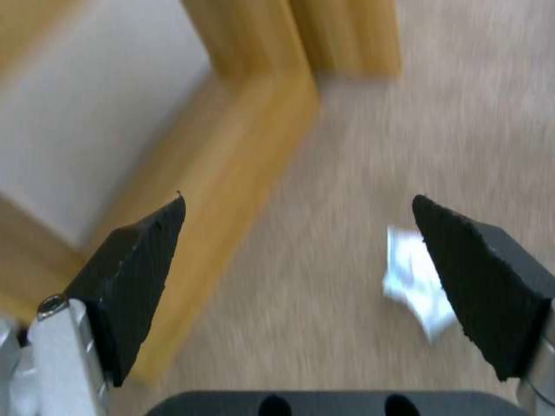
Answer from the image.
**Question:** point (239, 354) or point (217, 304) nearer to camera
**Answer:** For point (239, 354) versus point (217, 304), closer to the camera is point (239, 354).

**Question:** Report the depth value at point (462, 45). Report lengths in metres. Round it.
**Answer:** By my estimate, point (462, 45) is 0.58 m from the camera.

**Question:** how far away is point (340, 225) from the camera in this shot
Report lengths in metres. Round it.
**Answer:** Measured from the camera, point (340, 225) is 0.54 m away.

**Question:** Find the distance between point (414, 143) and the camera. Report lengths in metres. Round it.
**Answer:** Point (414, 143) sits 0.53 m from the camera.

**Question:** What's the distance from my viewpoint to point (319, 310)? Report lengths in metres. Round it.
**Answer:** Point (319, 310) lies at roughly 0.49 m from the camera.

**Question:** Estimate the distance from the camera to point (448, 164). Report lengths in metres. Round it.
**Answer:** The distance from the camera to point (448, 164) is 0.48 m.

